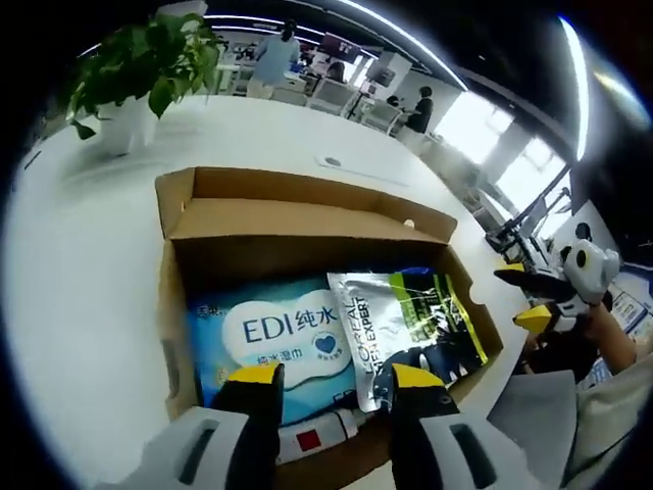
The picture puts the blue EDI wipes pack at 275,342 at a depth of 6 inches.
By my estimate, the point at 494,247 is 27 inches from the camera.
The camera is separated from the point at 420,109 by 95 inches.
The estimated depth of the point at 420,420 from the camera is 2 inches.
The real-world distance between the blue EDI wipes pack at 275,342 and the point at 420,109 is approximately 141 inches.
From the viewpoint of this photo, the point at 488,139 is 121 inches away.
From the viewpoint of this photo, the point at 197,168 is 8 inches away.
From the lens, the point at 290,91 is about 78 inches away.
